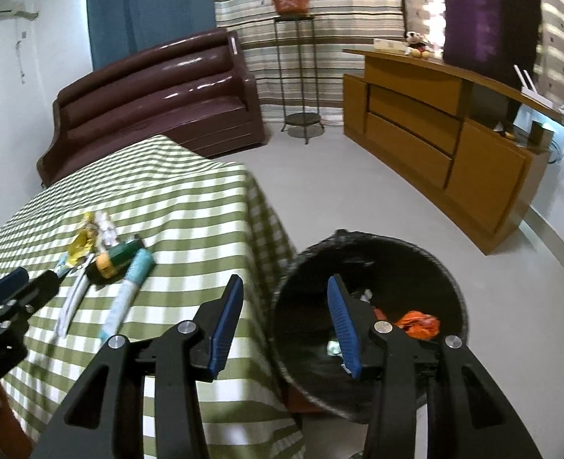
Is the gap between the camera and the spot at (286, 133) smaller than 2.5 m? Return a boolean.
Answer: true
Compute the norm of the vector from the spot at (286, 133) to the spot at (221, 74). In m, please.
Answer: 0.76 m
Is it the spot at (233, 322) or the spot at (221, 74) that's farther from the camera?
Answer: the spot at (221, 74)
Hey, which is nearer the camera, the spot at (397, 143) or the spot at (111, 139)?
Answer: the spot at (397, 143)
